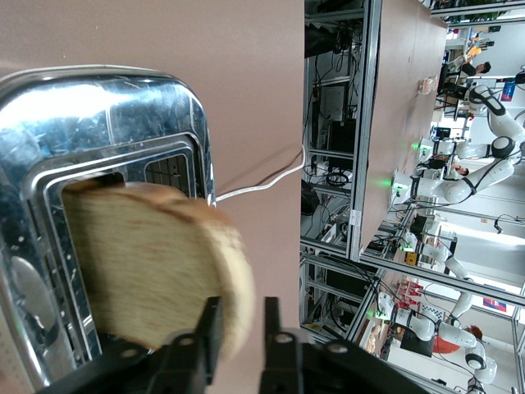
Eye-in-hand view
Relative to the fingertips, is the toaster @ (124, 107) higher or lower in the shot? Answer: Higher.
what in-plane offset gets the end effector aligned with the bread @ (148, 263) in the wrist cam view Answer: Left 0.053 m, up 0.022 m.
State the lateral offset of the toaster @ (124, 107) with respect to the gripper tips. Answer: Left 0.069 m.
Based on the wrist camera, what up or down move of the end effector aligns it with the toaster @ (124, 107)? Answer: Up 0.109 m.
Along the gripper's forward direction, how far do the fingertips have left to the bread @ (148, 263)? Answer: Around 0.015 m.
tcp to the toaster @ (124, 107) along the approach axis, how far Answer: Around 0.031 m.
